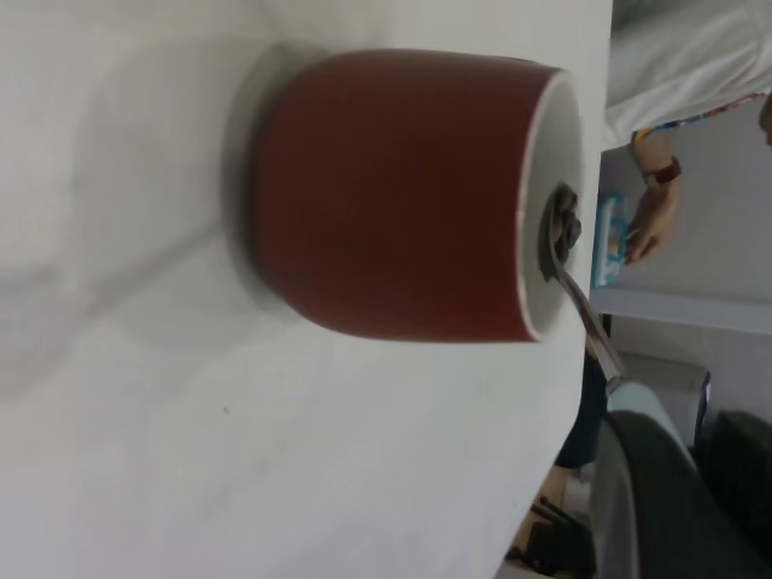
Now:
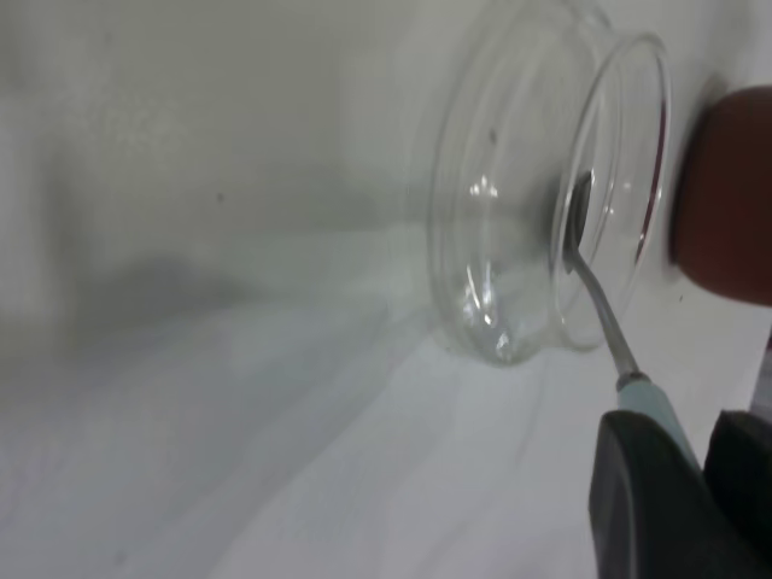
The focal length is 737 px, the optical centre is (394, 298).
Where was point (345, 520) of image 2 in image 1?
out of view
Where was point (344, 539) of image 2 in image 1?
out of view
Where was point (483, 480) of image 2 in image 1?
out of view
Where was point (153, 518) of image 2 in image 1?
out of view
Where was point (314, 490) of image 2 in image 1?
out of view
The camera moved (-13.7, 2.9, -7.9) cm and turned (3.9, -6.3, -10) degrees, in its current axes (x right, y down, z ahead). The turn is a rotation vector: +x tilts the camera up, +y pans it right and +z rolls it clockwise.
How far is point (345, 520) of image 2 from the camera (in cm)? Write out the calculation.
Match in image 1: out of view, so can't triangulate
Depth ≈ 15.3 cm
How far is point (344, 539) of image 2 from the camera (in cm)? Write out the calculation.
Match in image 1: out of view, so can't triangulate
Depth ≈ 15.4 cm
